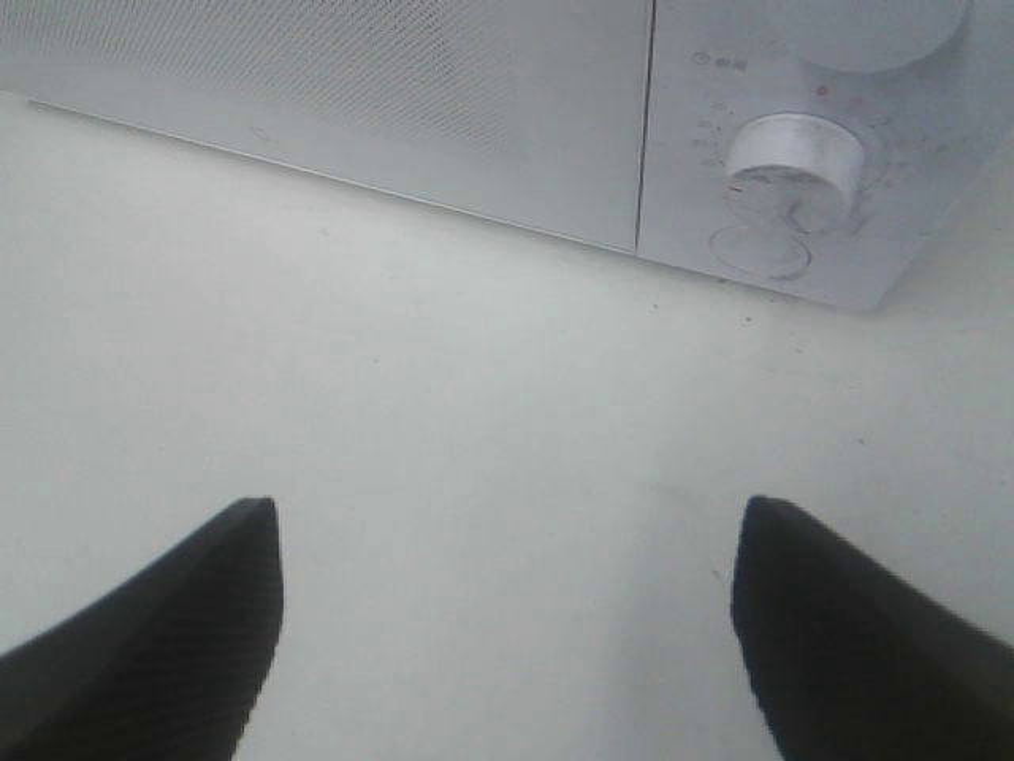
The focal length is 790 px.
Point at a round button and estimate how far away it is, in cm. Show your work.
Position in the image: (794, 165)
Endpoints: (729, 156), (858, 187)
Size in the image = sqrt((858 - 729)^2 + (187 - 156)^2) = 133 px
True size ≈ 3.7 cm
Distance = focal length * true size / size in the image = 790 * 3.7 / 133 = 22.0 cm
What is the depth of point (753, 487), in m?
0.313
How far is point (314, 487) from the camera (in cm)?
33.7
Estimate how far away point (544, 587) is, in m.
0.310
